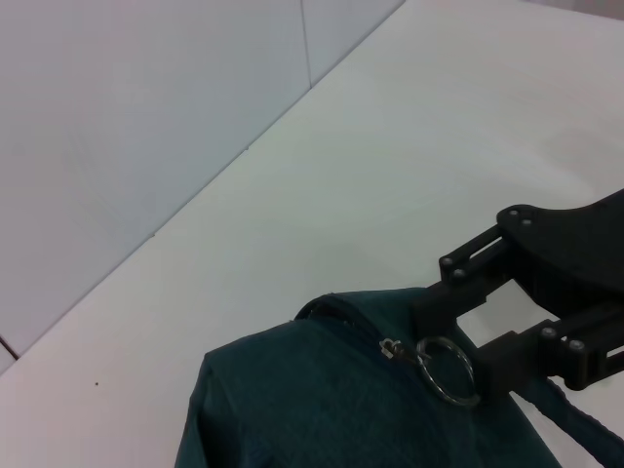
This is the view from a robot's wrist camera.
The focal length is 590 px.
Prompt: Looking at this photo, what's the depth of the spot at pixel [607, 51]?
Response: ~588 millimetres

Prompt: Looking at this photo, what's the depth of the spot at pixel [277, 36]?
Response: ~527 millimetres

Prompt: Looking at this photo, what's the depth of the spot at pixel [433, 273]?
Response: ~426 millimetres

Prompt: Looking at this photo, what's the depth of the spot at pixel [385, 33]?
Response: ~648 millimetres

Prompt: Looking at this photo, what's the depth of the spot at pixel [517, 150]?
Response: ~506 millimetres

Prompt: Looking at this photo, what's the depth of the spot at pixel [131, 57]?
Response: ~404 millimetres

